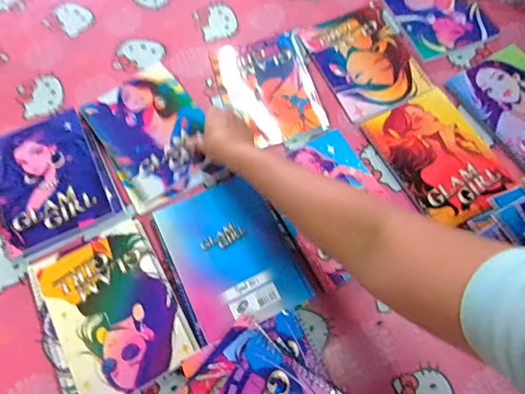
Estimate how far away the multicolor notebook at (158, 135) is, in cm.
60.8
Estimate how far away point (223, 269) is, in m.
0.53
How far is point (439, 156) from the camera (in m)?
0.59
